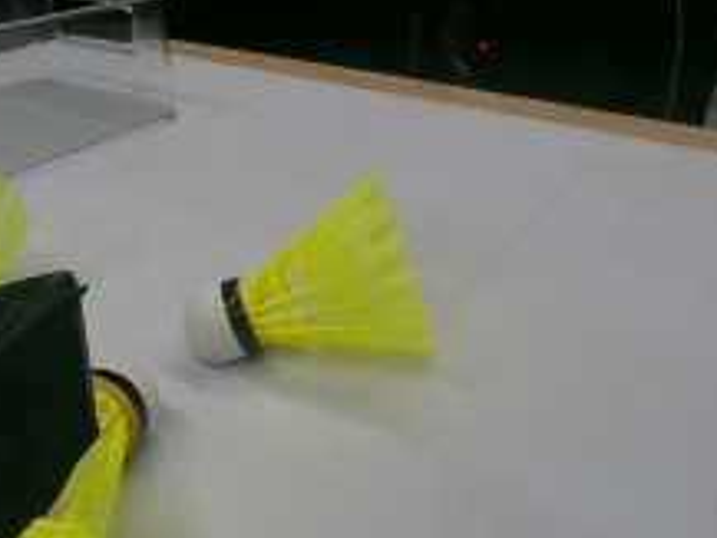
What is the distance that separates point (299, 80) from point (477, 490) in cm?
40.2

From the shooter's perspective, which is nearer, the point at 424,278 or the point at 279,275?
the point at 279,275

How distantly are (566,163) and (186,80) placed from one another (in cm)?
29.5

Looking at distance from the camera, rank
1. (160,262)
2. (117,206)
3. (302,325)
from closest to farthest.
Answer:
(302,325), (160,262), (117,206)

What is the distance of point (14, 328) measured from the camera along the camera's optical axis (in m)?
0.073

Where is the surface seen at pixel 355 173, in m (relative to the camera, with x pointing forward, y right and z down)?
(0.388, -0.001, -0.051)

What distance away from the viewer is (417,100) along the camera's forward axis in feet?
1.616

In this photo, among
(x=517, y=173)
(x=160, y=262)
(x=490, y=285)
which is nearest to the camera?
(x=490, y=285)

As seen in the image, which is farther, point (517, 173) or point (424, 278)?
point (517, 173)

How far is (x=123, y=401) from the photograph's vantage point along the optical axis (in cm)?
20.0

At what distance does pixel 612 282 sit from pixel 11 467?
25.7 cm

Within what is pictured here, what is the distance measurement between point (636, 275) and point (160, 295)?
0.634 feet

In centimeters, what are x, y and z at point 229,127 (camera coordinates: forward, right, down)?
(45.1, -8.0, -8.8)

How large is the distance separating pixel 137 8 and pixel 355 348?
26.9 cm

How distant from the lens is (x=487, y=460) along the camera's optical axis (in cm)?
20.8

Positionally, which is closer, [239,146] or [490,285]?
[490,285]

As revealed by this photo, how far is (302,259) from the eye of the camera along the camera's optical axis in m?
0.237

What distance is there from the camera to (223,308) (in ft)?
0.765

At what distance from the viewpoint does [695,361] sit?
24.5cm

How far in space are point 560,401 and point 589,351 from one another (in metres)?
0.031

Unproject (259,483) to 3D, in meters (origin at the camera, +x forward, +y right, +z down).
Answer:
(0.202, -0.028, 0.060)

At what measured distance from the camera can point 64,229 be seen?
336 millimetres

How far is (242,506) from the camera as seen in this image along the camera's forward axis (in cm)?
19.6
